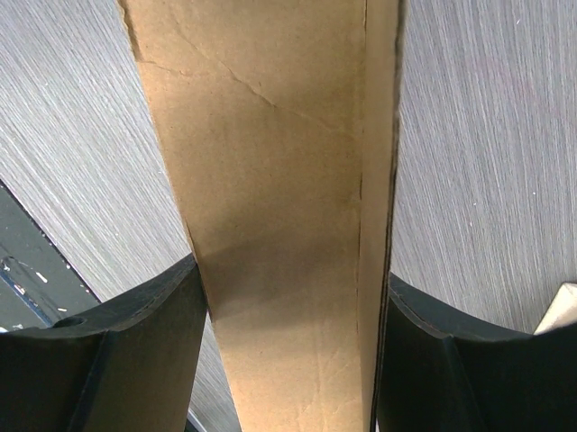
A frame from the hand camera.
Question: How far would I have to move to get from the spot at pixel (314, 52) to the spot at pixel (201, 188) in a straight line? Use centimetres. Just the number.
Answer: 5.1

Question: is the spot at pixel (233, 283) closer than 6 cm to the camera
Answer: No.

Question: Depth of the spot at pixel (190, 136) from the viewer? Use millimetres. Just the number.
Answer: 102

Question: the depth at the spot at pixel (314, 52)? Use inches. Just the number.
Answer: 3.6

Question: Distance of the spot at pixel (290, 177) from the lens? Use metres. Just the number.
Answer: 0.109

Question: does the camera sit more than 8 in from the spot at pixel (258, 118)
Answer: No.

